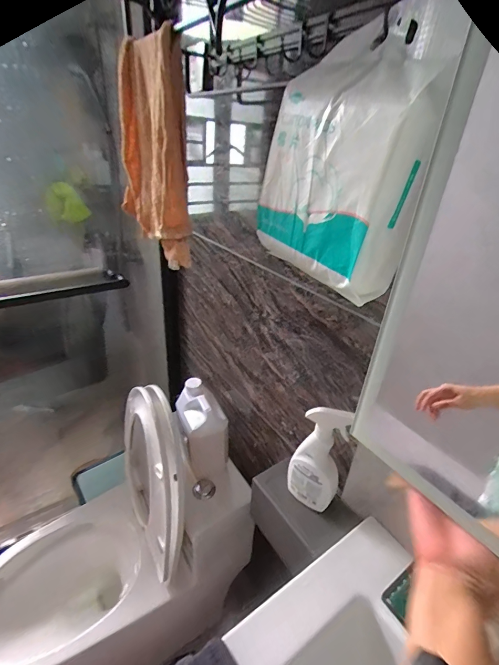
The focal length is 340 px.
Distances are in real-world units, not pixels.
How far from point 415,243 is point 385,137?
0.362 ft

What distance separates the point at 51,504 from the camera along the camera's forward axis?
4.673 feet

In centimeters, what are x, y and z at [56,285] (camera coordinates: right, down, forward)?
(-57.4, -14.0, 100.7)

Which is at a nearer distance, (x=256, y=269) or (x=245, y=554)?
(x=256, y=269)

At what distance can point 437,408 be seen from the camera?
773mm

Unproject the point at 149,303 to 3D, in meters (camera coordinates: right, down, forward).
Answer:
(-0.449, -0.128, 1.518)

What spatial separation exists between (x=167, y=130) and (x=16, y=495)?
1603 mm

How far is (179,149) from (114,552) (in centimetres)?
112.4

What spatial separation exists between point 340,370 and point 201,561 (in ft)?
2.091

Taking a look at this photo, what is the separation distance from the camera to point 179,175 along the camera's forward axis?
0.571 metres

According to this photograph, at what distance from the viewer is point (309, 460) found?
64.6 cm

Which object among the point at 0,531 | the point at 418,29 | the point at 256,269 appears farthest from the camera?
the point at 0,531

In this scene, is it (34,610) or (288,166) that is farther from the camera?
(34,610)

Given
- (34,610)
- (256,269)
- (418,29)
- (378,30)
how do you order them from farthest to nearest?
1. (34,610)
2. (256,269)
3. (378,30)
4. (418,29)

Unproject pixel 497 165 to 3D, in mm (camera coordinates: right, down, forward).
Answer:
(830, -559, 1134)

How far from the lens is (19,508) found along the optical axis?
139.1 cm

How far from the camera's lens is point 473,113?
1035mm

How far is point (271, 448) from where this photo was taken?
0.946 metres

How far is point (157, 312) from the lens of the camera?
1.572 m

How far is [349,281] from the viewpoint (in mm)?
399

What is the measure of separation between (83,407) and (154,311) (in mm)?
703

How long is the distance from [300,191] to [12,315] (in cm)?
126.2

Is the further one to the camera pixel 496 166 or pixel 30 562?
pixel 496 166
